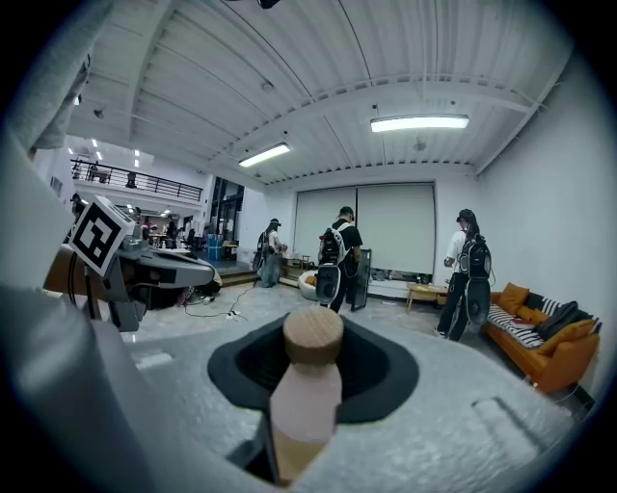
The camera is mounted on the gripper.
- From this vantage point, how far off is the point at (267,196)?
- 4.72m.
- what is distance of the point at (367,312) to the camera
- 2.29m.
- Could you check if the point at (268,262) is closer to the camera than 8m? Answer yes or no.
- Yes.
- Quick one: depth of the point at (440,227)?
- 2.43m.
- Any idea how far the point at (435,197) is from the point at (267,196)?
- 4.77m.
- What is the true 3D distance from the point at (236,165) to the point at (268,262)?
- 2.64m.
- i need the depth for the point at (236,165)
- 3.23m.
